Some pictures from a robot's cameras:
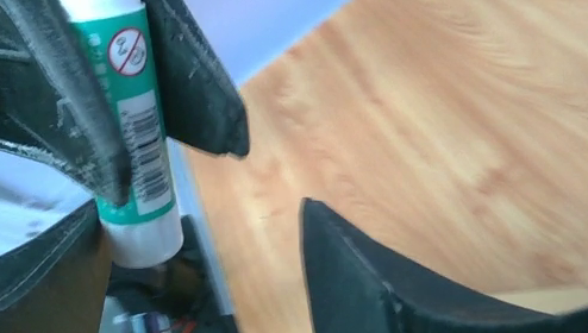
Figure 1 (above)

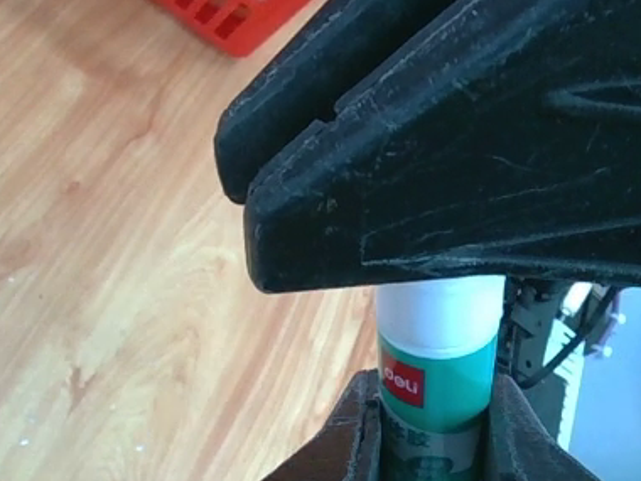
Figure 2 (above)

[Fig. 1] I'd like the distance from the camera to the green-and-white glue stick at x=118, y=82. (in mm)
Around 102 mm.
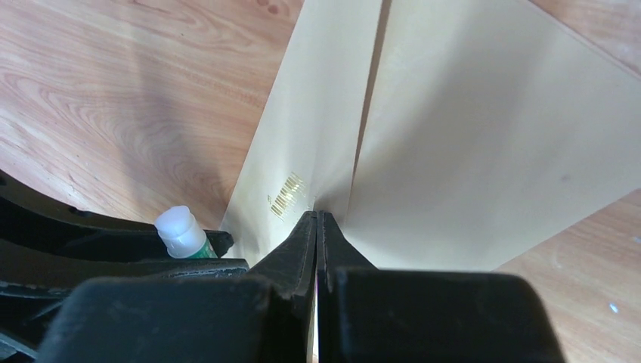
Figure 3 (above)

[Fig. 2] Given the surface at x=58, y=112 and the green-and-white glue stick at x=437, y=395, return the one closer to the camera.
Pretty sure it's the green-and-white glue stick at x=437, y=395.
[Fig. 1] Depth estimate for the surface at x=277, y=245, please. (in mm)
I'd estimate 559 mm.
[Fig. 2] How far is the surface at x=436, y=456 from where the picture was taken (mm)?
The depth is 117 mm.
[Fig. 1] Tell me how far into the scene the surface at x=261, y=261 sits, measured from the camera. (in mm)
The camera is 561 mm from the surface at x=261, y=261.
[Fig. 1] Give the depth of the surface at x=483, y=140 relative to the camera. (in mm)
Roughly 505 mm.
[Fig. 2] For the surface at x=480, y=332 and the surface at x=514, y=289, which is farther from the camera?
The farther one is the surface at x=514, y=289.
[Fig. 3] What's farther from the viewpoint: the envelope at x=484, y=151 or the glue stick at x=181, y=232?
The glue stick, it's more distant.
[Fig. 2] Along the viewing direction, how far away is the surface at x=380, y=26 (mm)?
Somewhere near 82 mm.
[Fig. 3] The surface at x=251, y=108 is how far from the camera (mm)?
It's 142 mm away.
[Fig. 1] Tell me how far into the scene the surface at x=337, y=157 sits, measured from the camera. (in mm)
Around 574 mm.
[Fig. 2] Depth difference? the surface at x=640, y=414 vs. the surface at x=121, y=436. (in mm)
About 212 mm.
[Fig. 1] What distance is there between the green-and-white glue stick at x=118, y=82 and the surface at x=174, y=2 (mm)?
My estimate is 23 mm.
